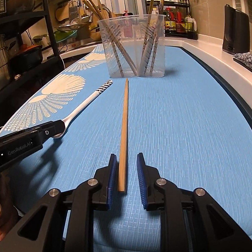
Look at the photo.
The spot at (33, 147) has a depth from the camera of 10.4 cm.
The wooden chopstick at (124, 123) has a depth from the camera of 16.9 cm.
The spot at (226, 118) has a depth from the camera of 15.7 cm.
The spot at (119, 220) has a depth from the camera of 8.8 cm.
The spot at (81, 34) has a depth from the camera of 105.6 cm.
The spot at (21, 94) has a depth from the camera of 55.0 cm.
